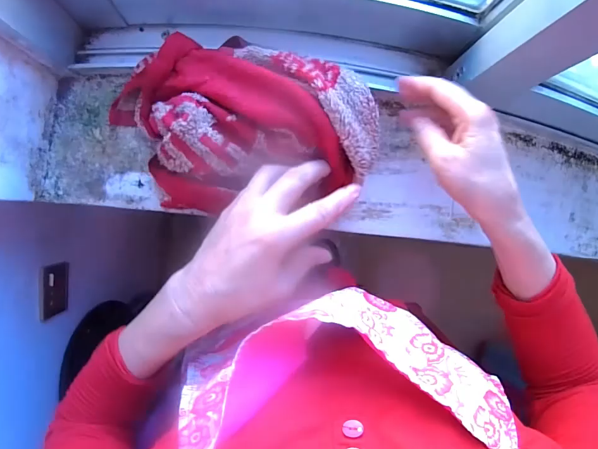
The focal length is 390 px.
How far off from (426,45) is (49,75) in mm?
381

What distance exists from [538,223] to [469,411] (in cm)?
28.0

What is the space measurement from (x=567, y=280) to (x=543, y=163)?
0.179 metres

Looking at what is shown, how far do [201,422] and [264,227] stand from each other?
13.4 cm

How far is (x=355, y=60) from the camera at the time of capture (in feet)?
1.170

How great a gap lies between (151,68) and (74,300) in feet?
1.632

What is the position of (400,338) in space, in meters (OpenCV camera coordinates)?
(0.073, 0.080, 0.263)

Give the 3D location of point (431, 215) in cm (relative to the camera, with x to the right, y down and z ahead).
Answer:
(13.4, -1.0, 37.9)

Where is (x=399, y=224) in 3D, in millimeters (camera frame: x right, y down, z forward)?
(99, 0, 377)

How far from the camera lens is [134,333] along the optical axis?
28.0 centimetres

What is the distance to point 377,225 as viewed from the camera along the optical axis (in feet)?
1.226

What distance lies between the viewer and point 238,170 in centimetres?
32.0

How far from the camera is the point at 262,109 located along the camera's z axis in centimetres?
29.4

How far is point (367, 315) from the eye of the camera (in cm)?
26.7

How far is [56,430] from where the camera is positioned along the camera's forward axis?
0.263 metres

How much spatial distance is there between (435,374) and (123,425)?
0.245 meters

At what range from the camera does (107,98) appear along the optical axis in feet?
1.142

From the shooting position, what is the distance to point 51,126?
0.340 m
